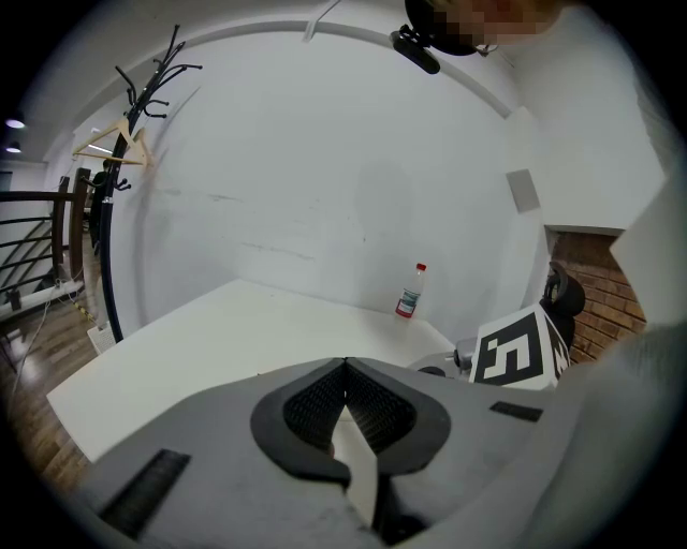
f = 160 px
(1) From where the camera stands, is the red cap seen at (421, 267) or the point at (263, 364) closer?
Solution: The point at (263, 364).
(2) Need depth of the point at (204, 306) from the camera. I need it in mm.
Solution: That's 332mm.
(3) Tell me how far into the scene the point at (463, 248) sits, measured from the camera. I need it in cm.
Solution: Around 65.0cm.
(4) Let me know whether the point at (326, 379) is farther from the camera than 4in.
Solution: no
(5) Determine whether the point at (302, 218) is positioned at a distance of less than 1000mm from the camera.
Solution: yes
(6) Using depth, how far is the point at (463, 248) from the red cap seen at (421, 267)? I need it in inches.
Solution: My estimate is 12.3in.
